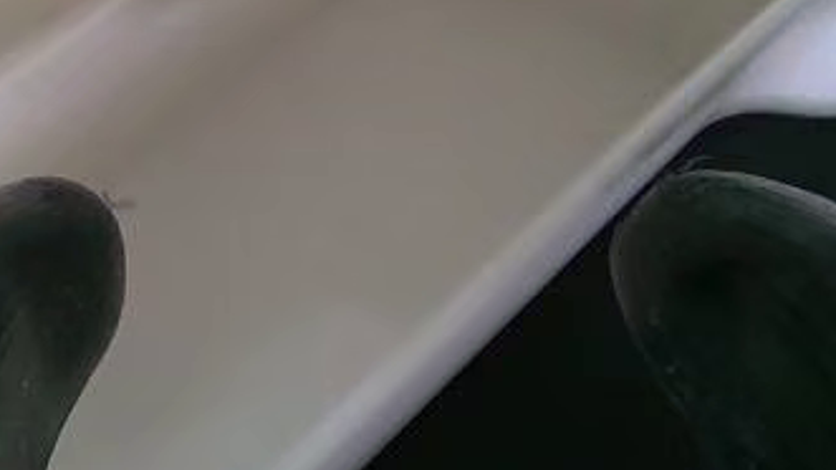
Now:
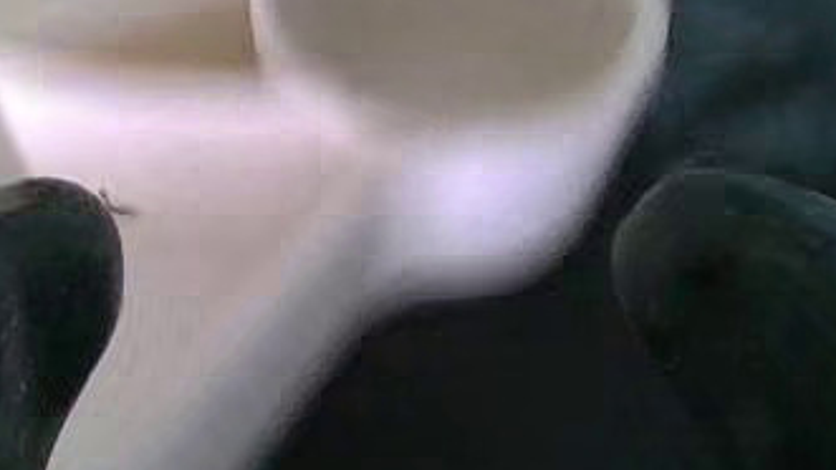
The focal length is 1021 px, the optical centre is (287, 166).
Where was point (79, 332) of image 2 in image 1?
on the gripper
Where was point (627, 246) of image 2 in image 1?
on the gripper
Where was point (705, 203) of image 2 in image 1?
on the gripper
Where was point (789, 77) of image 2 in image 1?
out of view
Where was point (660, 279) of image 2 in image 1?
on the gripper
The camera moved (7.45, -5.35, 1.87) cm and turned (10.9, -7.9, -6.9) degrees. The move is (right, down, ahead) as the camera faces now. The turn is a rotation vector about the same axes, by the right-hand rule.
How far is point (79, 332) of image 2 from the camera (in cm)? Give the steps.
In image 1: it moves with the camera, so can't triangulate
Depth by eye ≈ 9.1 cm
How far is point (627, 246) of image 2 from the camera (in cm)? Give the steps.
In image 1: it moves with the camera, so can't triangulate
Depth by eye ≈ 10.0 cm
